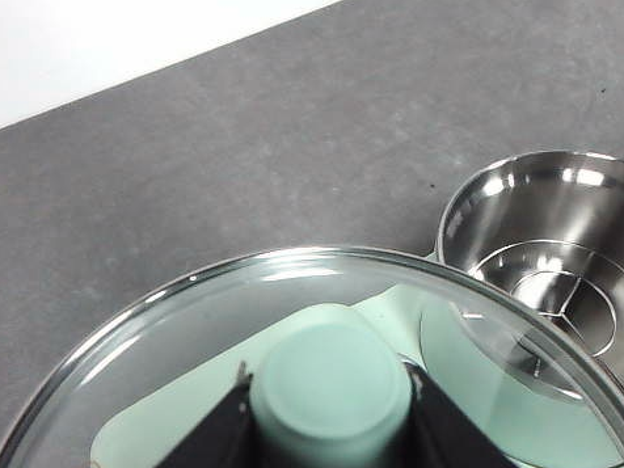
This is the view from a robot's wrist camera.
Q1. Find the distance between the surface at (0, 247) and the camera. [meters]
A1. 0.49 m

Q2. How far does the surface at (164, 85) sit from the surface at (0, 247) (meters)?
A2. 0.23 m

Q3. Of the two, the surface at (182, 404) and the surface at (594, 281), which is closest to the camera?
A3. The surface at (182, 404)

